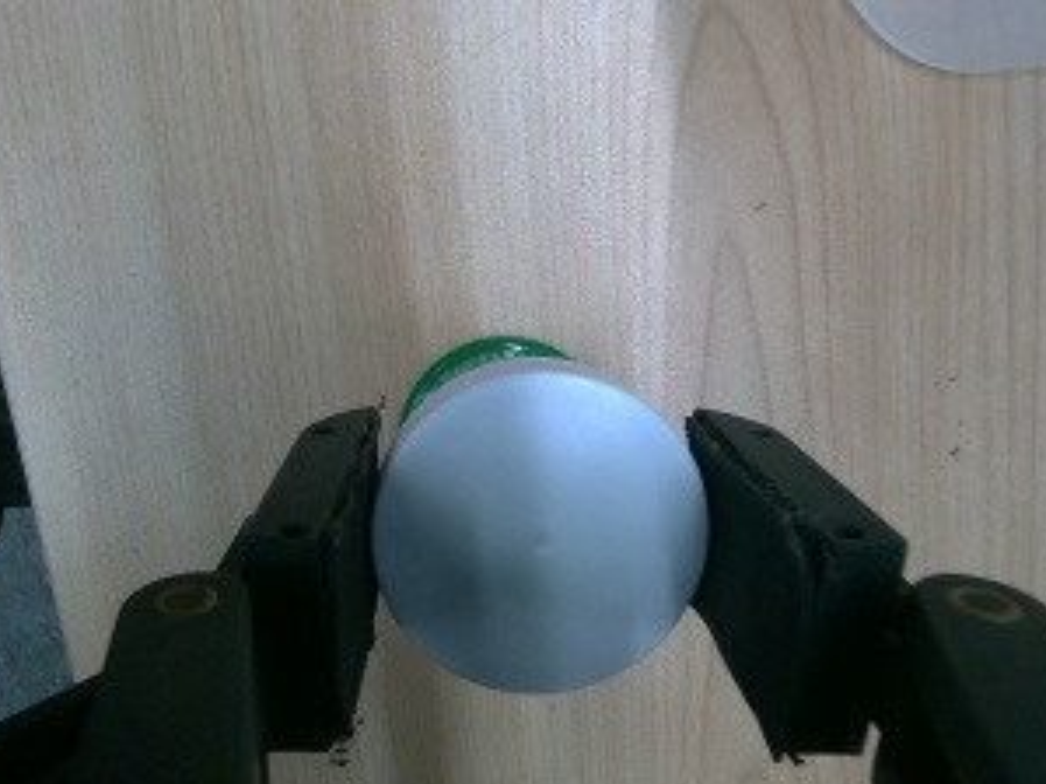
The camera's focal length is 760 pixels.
Query: How far is the can @ [533, 533] from the tabletop @ [257, 211]?
Result: roughly 8.0 centimeters
Query: Would the can @ [533, 533] make it through a 2 centimeters-wide passage?
Result: no
